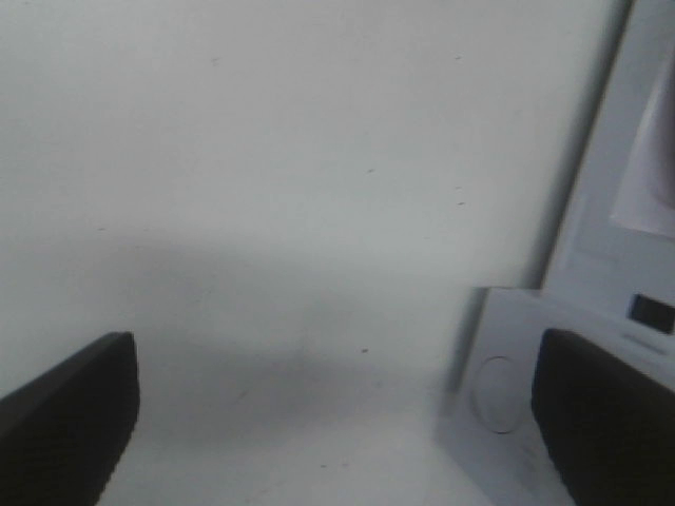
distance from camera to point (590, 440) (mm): 99
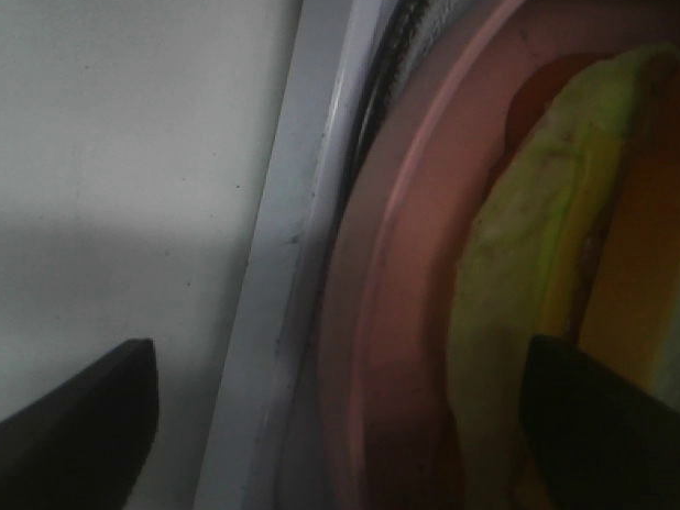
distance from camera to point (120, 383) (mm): 100
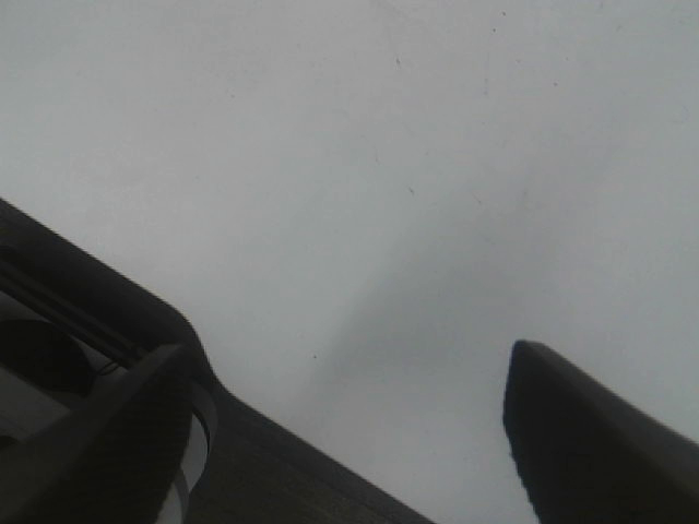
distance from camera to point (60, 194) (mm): 322
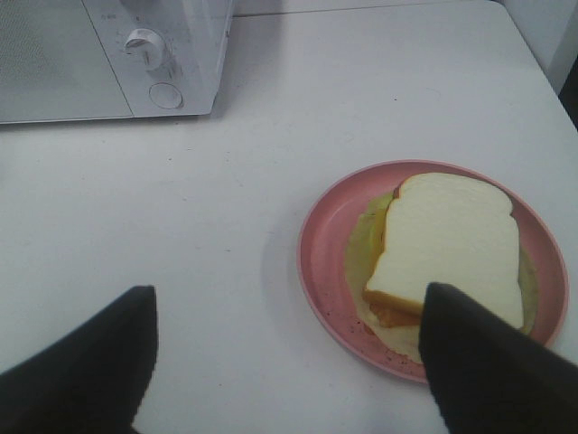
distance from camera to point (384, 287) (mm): 331
